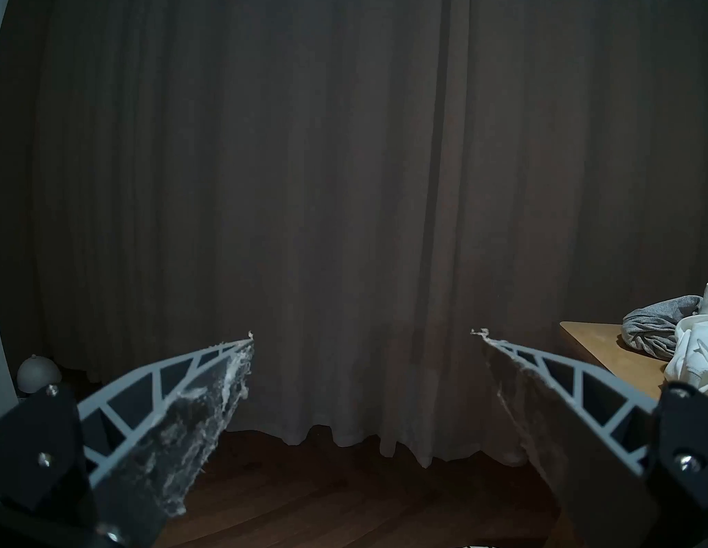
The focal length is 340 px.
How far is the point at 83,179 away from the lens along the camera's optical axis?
122.3 cm

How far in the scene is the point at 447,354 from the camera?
1093 millimetres

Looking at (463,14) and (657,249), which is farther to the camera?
(657,249)

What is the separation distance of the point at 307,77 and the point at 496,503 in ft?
4.840

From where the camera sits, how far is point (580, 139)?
2.940 ft

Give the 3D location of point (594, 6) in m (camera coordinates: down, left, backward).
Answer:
(-0.864, -0.774, -0.817)

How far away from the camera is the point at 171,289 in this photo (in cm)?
122.3

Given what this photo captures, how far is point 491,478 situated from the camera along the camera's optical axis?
1.087 meters

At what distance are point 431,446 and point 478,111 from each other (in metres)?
1.126

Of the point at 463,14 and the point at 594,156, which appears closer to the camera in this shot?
the point at 463,14

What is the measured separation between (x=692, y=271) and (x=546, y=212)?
2.015 feet

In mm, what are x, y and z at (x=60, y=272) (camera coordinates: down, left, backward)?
(8, 1321, -1358)

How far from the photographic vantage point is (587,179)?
0.958 metres

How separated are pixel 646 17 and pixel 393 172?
40.78 inches

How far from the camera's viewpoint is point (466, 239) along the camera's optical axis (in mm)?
1005

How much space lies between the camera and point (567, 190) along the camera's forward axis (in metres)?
0.940

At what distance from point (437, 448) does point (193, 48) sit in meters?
1.644

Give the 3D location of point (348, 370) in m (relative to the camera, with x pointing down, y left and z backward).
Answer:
(0.340, 0.023, -1.178)

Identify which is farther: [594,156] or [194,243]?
[194,243]

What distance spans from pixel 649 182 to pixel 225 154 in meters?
1.414

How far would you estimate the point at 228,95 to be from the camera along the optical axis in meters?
1.025
